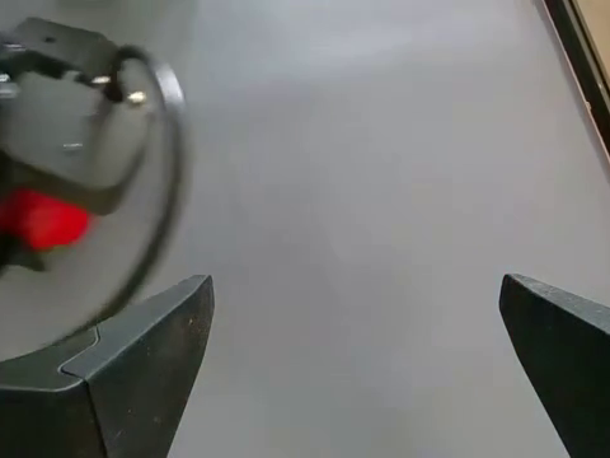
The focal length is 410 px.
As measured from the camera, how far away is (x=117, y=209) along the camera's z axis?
324 mm

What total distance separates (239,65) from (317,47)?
0.243 feet

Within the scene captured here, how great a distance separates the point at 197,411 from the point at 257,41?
31.3 cm

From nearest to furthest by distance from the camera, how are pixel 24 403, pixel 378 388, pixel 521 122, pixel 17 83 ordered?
1. pixel 24 403
2. pixel 17 83
3. pixel 378 388
4. pixel 521 122

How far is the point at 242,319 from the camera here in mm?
337

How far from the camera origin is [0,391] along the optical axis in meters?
0.047

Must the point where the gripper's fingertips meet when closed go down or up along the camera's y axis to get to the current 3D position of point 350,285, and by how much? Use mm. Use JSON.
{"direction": "down", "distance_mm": 31}

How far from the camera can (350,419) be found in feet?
1.151

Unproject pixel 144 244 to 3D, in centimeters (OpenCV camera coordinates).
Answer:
(-12.3, 1.2, 32.5)

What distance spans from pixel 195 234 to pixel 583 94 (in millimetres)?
443

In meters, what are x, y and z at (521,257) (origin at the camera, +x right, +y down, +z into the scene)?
(0.220, 0.029, 0.403)

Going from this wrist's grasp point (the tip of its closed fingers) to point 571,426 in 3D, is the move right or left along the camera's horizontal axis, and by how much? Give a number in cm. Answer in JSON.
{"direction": "right", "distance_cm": 3.6}

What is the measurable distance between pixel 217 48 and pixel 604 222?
437 millimetres

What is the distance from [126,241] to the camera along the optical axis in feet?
1.058

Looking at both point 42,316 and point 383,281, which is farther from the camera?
point 383,281

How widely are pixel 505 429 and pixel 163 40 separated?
0.470 meters

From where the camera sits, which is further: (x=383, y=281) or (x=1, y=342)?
(x=383, y=281)

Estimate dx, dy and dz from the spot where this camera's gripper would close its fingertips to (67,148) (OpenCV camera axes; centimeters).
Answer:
(-12.9, -5.7, 9.3)

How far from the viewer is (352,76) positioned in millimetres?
380

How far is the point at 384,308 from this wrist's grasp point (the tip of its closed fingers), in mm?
268

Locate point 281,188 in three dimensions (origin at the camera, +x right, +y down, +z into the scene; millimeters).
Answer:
(-19, -34, 354)

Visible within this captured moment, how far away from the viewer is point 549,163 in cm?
42.1

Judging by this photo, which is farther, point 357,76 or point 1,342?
point 357,76

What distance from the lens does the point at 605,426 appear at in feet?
0.229

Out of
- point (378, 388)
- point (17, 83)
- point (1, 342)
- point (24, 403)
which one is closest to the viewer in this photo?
point (24, 403)

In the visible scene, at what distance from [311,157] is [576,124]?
1.009 feet

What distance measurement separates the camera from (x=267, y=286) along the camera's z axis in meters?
0.344
